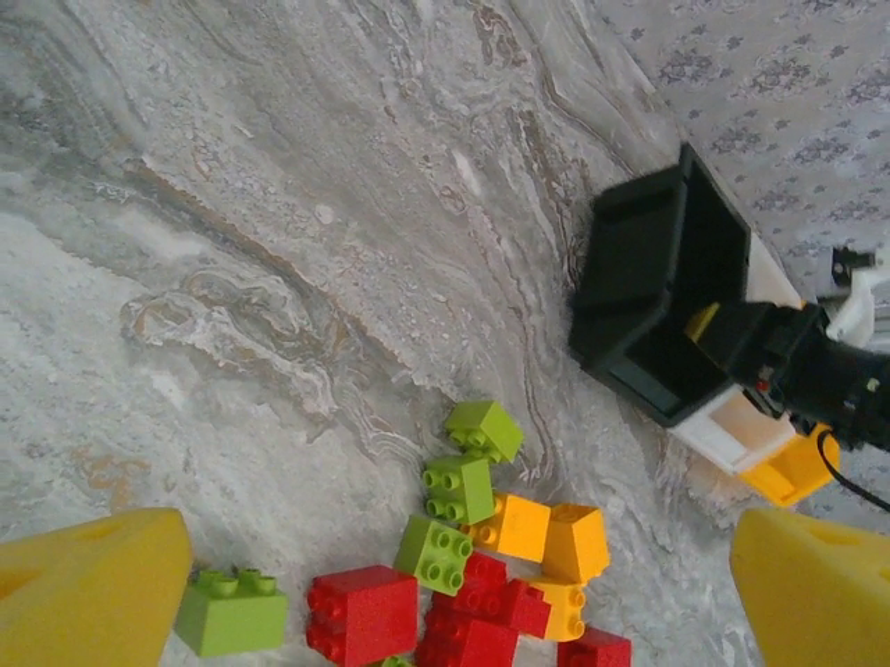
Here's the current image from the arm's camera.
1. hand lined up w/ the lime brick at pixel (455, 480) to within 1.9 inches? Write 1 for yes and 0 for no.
0
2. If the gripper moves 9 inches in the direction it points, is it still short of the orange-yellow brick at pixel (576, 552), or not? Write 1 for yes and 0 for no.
0
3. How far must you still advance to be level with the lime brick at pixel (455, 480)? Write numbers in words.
six inches
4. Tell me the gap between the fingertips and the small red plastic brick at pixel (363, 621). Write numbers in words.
seven inches
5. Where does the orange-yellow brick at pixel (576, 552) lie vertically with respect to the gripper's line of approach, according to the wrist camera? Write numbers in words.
eight inches down
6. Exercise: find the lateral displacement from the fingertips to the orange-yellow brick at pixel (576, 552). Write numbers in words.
three inches to the right
